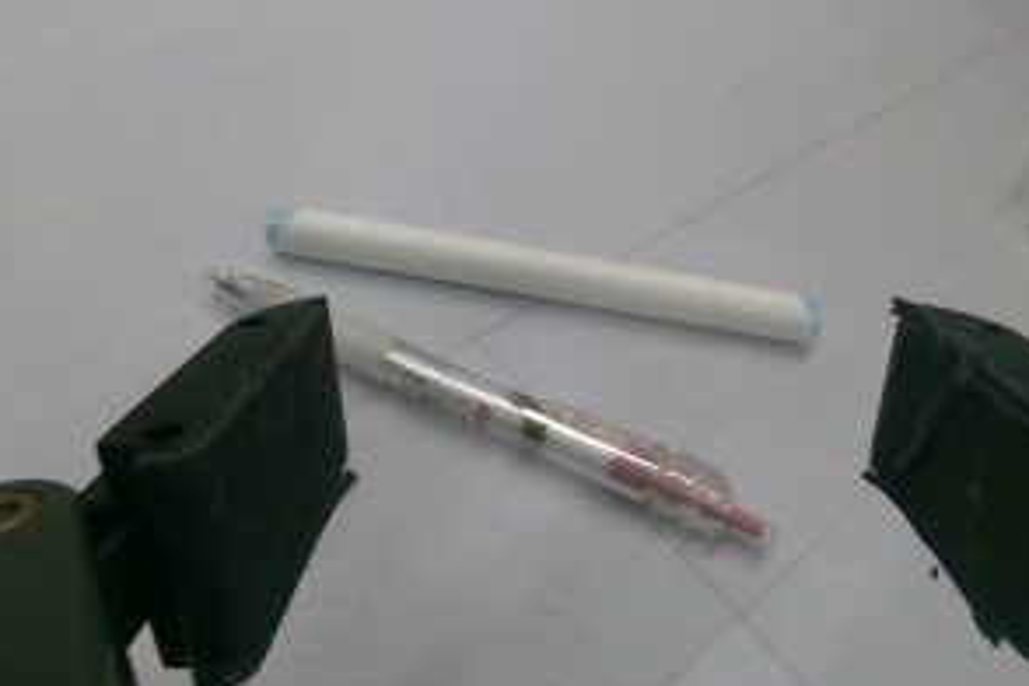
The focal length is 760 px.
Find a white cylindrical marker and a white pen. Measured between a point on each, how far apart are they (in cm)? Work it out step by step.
White cylindrical marker: at (670, 295), depth: about 19.7 cm
White pen: at (656, 474), depth: about 16.8 cm
Offset across the image: about 4.5 cm
Depth offset = 19.7 - 16.8 = 2.9 cm
Straight-line distance = sqrt(offset across the image^2 + depth offset^2) = sqrt(4.5^2 + 2.9^2) = 5.4 cm
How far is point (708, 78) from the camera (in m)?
0.268
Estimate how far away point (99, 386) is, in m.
0.176
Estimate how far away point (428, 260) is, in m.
0.198
